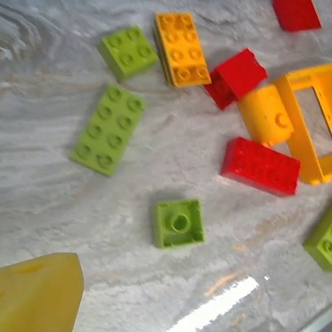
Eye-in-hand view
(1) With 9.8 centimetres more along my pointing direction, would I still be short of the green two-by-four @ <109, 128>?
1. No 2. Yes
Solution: 2.
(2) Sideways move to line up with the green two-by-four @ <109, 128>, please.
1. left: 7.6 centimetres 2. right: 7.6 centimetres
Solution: 1.
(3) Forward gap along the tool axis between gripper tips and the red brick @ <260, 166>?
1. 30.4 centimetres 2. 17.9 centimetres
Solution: 2.
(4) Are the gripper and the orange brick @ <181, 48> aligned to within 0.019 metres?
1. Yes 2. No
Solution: 2.
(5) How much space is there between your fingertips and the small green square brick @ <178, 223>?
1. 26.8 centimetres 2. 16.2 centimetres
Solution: 2.
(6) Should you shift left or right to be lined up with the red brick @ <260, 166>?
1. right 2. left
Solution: 1.
